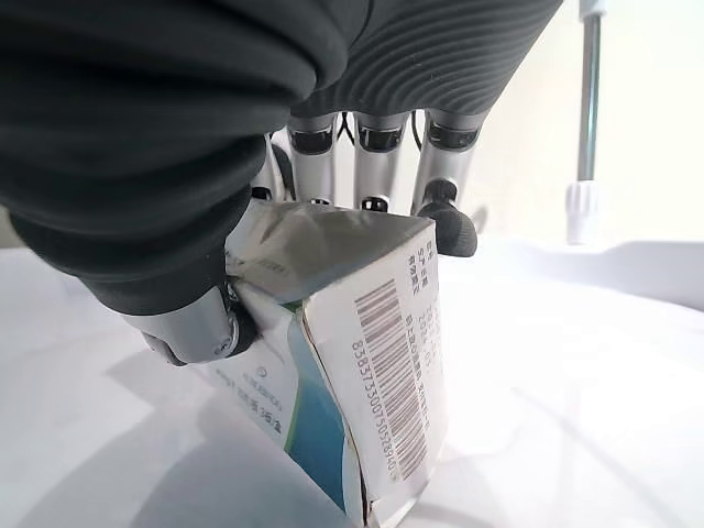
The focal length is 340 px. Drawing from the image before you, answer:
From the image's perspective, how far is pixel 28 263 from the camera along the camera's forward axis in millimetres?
298
